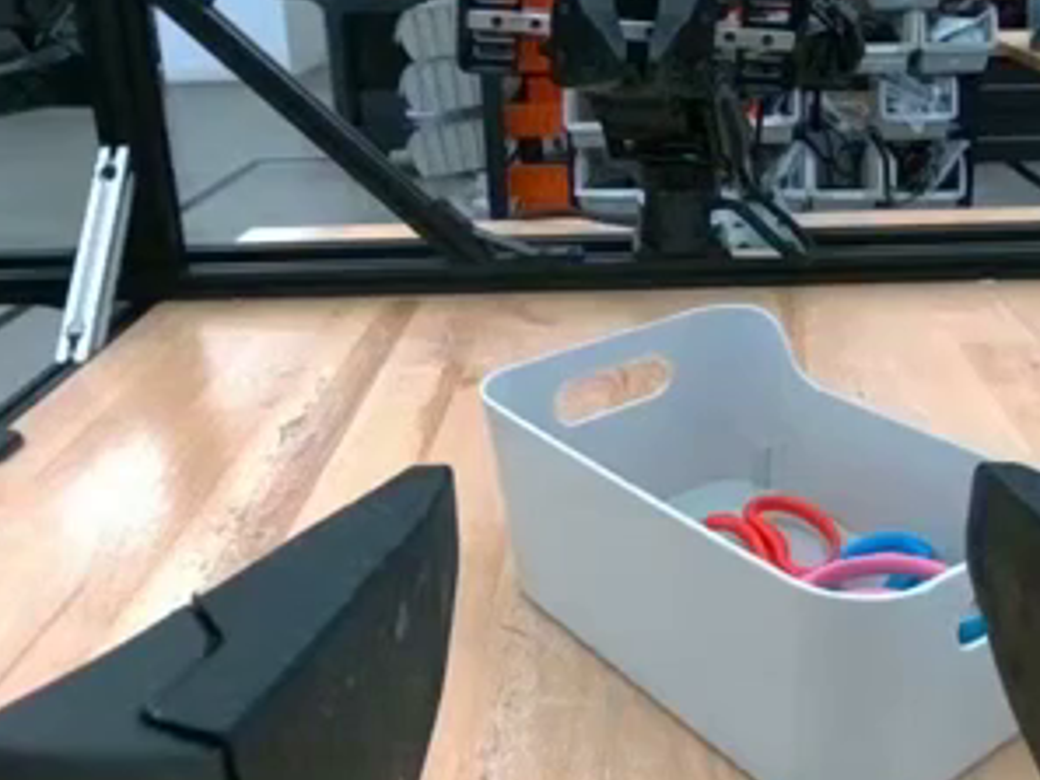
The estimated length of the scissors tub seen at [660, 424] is 204 millimetres.
